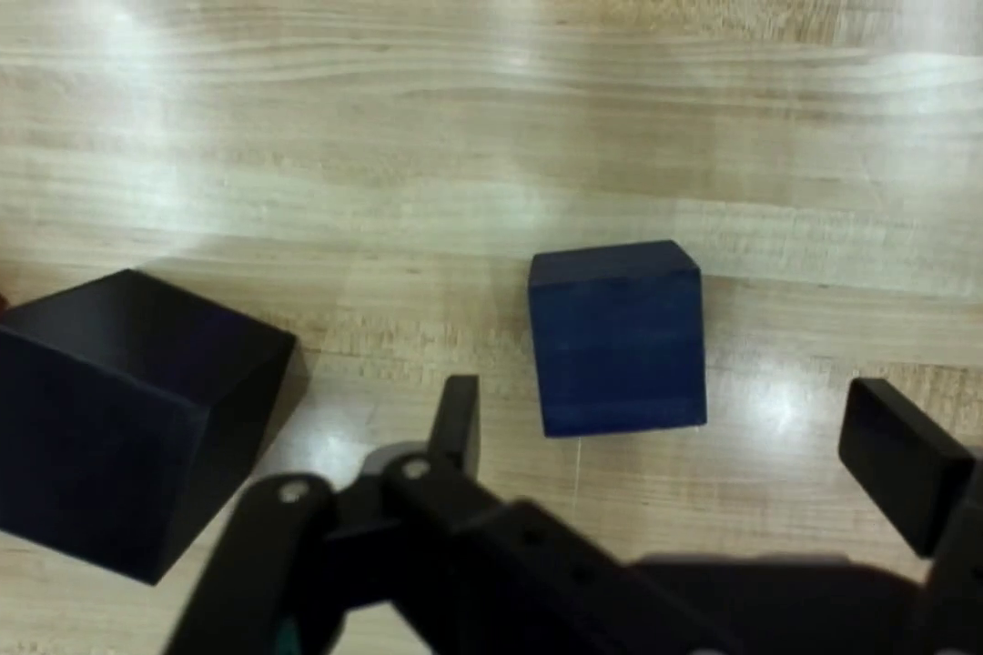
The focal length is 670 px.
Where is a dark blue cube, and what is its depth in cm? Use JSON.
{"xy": [619, 351], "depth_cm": 19.8}
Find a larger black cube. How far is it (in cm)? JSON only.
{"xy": [93, 438], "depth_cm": 19.2}
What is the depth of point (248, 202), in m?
0.240
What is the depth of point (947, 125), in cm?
22.4
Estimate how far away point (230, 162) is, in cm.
23.6
